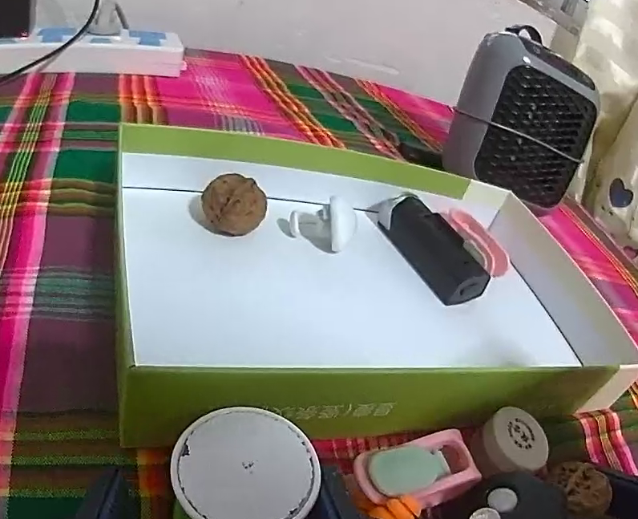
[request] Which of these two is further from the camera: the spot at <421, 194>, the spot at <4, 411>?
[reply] the spot at <421, 194>
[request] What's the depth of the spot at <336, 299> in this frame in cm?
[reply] ~20.7 cm
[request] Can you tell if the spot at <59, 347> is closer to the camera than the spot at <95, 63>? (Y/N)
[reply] Y
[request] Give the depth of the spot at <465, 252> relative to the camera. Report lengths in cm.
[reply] ~24.0 cm
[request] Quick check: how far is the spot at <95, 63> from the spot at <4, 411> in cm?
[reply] ~32.6 cm
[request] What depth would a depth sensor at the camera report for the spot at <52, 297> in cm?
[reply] ~15.7 cm
